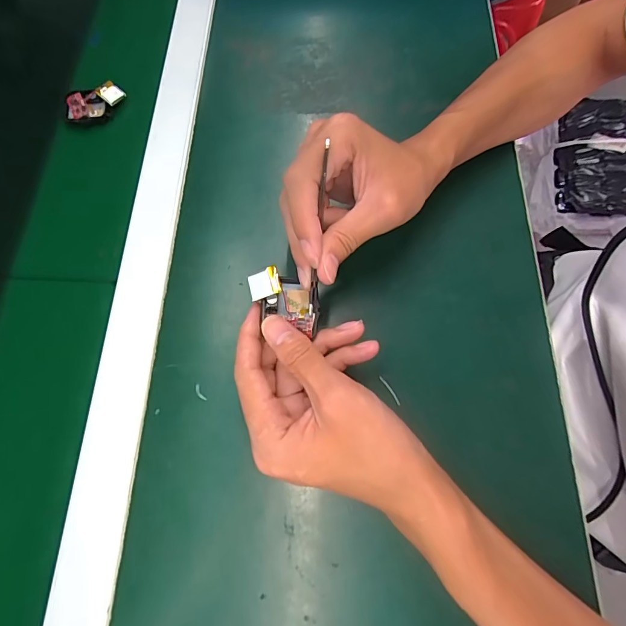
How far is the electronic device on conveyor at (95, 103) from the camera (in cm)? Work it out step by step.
Edges: (66, 113), (126, 95)
Physical size ≈ 6.1 cm
Size in the image = √((126 - 66)² + (113 - 95)²) = 63 px
Focal length ≈ 400 px
Depth = focal length × physical size / size in the image = 400 × 6.1 / 63 = 38.7 cm
